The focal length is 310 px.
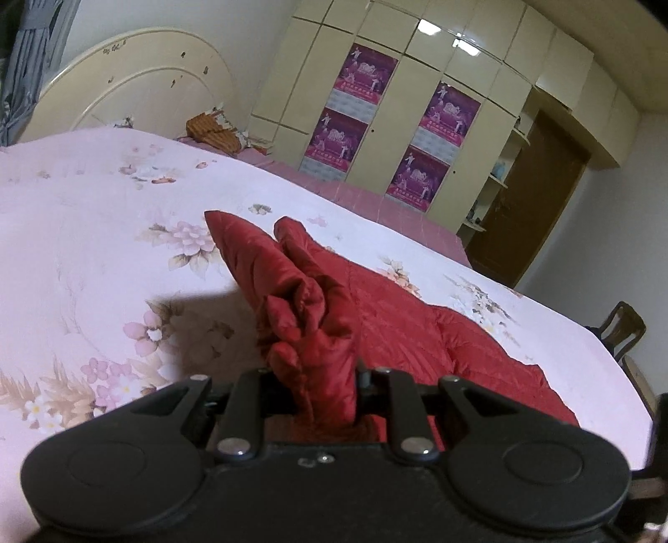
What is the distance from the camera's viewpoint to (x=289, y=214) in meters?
0.556

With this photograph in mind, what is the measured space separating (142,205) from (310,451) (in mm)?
443

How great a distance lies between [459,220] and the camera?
238.0 cm

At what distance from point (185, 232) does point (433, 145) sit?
2233mm

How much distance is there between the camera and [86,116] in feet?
2.518

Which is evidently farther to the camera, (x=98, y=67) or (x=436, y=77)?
(x=436, y=77)

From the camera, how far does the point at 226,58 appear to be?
4.647ft

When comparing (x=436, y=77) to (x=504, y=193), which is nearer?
(x=436, y=77)

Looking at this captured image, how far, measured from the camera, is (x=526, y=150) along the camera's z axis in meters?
2.261

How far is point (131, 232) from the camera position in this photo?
32.8 centimetres

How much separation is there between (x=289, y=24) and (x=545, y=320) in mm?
2477

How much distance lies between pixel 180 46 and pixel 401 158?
5.706 ft

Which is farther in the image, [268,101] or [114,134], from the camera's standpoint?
[268,101]

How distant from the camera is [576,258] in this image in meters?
2.210

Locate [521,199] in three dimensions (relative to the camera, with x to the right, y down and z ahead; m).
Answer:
(1.860, -0.766, 2.498)

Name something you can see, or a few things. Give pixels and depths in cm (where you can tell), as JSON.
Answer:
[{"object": "cream headboard", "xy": [125, 84], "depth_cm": 86.5}, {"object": "wooden chair", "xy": [622, 326]}, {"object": "sheet", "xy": [84, 250], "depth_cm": 26.7}, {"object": "brown door", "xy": [530, 201], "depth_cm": 249.2}, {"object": "woven basket", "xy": [213, 131], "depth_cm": 155.0}]

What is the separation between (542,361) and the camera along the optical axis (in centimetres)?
48.3

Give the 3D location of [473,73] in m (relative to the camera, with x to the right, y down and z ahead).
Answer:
(1.094, -1.526, 1.755)
